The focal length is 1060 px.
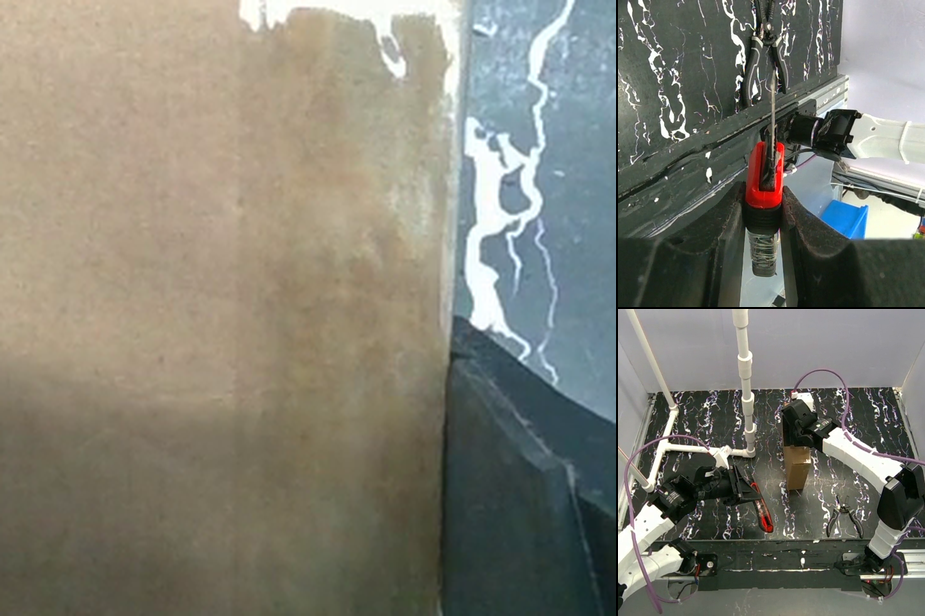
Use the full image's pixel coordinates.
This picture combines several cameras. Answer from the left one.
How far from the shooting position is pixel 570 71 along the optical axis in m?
0.306

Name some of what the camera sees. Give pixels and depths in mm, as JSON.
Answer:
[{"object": "box", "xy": [206, 103], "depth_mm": 115}]

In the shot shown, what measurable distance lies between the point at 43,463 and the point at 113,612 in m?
0.020

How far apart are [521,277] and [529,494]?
227 mm

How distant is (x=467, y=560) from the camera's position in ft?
0.395

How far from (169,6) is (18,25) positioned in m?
0.017

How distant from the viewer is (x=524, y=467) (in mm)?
96

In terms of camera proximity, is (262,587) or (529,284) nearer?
(262,587)

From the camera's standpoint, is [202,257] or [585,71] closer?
[202,257]

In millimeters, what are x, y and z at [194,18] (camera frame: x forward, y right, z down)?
(114, -13, -32)

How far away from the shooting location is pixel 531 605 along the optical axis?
0.096 meters

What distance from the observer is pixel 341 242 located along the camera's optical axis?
0.393 ft

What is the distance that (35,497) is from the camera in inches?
4.89

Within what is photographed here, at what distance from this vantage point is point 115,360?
0.397 feet

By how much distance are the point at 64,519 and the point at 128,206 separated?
37 mm

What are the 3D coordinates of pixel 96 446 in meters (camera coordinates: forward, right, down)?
(0.123, -0.024, 0.016)

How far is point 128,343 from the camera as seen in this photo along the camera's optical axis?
4.74 inches
